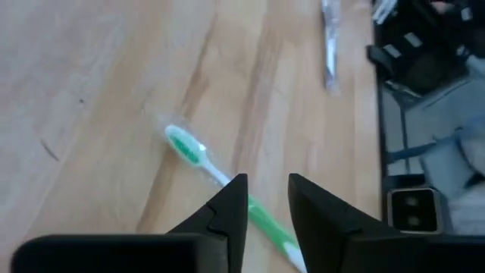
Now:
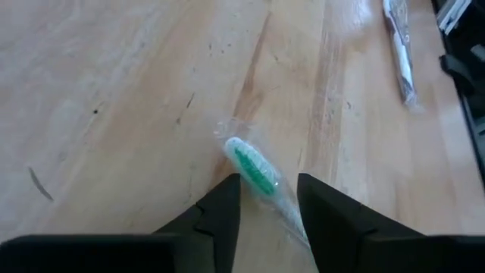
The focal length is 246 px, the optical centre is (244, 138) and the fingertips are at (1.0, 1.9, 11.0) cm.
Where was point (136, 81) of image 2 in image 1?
[110, 76]
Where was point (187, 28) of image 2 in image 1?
[147, 31]
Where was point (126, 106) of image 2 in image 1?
[103, 97]
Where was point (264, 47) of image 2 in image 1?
[211, 43]
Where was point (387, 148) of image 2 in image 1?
[305, 122]
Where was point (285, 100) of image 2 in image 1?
[225, 86]
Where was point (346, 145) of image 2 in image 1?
[271, 121]
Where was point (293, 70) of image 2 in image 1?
[234, 61]
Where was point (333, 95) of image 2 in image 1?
[265, 81]
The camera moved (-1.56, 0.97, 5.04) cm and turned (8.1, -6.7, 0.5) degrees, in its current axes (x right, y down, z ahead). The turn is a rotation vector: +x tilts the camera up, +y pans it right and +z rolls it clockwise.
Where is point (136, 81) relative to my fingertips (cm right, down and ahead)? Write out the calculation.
Same point in image 1: (110, 76)
Lens distortion: small
Without the rotation = (110, 76) rotated by (-8.1, 6.7, -0.5) degrees = (148, 115)
Shift in y = 115 - 81 = 34 px
Pixels from centre = 115 - 138 = -23 px
Depth = (focal length * move down - pixels from centre * move ahead) / shift = (246 * 0.97 - (-23) * 5.04) / 34 = (238.62 - (-115.92)) / 34 = 354.54 / 34 = 10.4 cm
Right of the camera = (x - centre x) * depth / focal length = (136 - 244) * 10.4 / 246 = -4.6 cm
Down from the camera = (y - centre y) * depth / focal length = (81 - 138) * 10.4 / 246 = -2.4 cm
From the fingertips = (right, down, depth) - fingertips = (-4.6, -2.4, 10.4) - (1.0, 1.9, 11.0) = (-5.6, -4.3, -0.6) cm
Between the fingers? no
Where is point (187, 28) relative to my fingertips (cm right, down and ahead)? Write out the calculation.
Same point in image 1: (147, 31)
Lens distortion: small
Without the rotation = (147, 31) rotated by (-8.1, 6.7, -0.5) degrees = (182, 74)
Shift in y = 74 - 28 = 46 px
Pixels from centre = 74 - 138 = -64 px
Depth = (focal length * move down - pixels from centre * move ahead) / shift = (246 * 0.97 - (-64) * 5.04) / 46 = (238.62 - (-322.56)) / 46 = 561.18 / 46 = 12.2 cm
Right of the camera = (x - centre x) * depth / focal length = (187 - 244) * 12.2 / 246 = -2.8 cm
Down from the camera = (y - centre y) * depth / focal length = (28 - 138) * 12.2 / 246 = -5.5 cm
From the fingertips = (right, down, depth) - fingertips = (-2.8, -5.5, 12.2) - (1.0, 1.9, 11.0) = (-3.8, -7.4, 1.2) cm
Between the fingers? no
